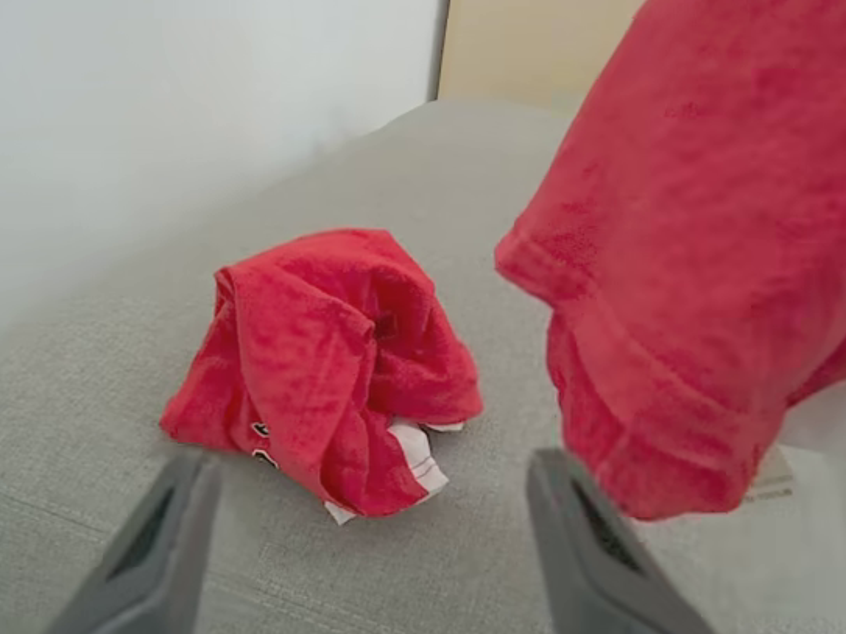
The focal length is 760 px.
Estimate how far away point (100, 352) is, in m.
0.457
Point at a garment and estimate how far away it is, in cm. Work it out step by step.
Position in the image: (334, 366)
Endpoints: (216, 302), (458, 425)
Apparent size = √((458 − 216)² + (425 − 302)²) = 271 px
Real size ≈ 13.5 cm
Depth = focal length × real size / apparent size = 760 × 13.5 / 271 = 37.9 cm
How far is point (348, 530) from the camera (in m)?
0.360
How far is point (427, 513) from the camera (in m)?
0.367
